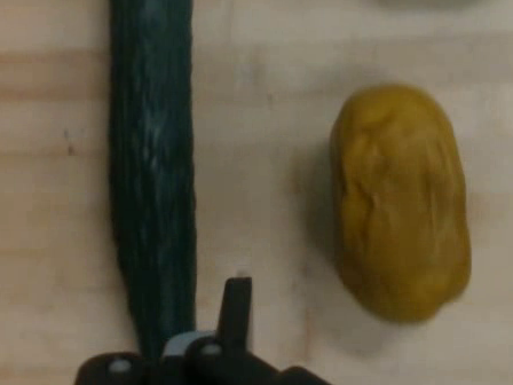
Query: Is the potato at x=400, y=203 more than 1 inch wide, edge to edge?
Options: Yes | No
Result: Yes
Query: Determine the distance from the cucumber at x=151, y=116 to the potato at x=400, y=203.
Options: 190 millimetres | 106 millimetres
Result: 106 millimetres
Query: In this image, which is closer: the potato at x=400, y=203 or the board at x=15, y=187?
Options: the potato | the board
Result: the potato
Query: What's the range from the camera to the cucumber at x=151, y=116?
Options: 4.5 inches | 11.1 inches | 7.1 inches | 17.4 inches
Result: 11.1 inches
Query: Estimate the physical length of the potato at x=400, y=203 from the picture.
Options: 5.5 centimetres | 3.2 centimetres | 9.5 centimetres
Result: 9.5 centimetres
